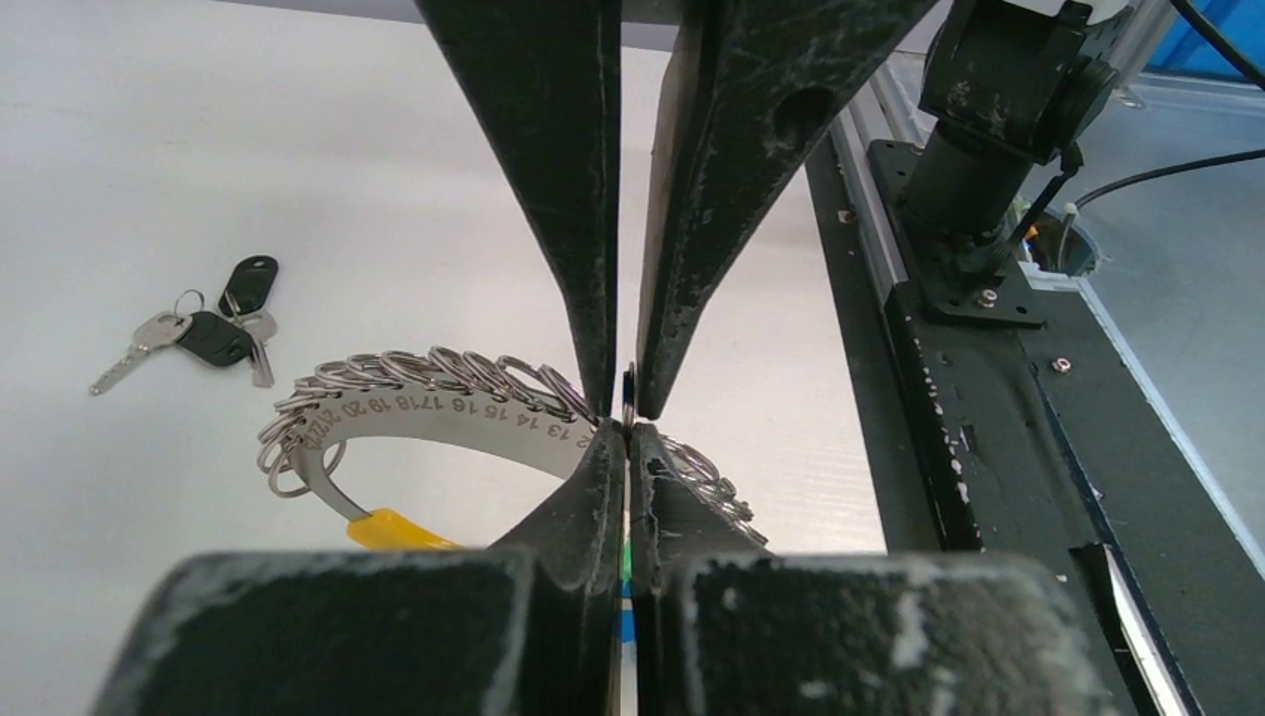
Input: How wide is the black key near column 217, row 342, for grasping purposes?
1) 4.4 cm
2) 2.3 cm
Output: 2)
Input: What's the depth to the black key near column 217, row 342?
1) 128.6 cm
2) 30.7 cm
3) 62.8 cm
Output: 2)
